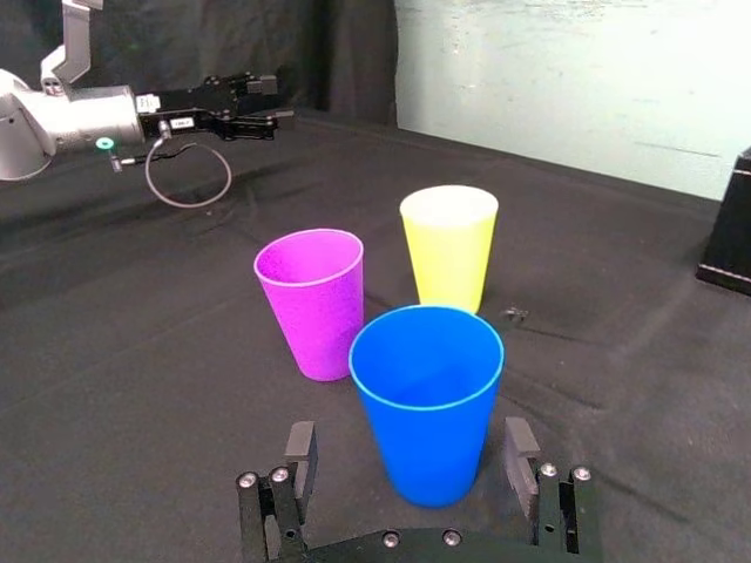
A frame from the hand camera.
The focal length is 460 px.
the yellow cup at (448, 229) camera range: 11.0 in
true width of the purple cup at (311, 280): 2.1 in
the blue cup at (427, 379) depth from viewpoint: 9.4 in
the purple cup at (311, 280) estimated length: 3.6 in
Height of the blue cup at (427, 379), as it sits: 3.3 in
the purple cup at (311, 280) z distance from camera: 12.0 in
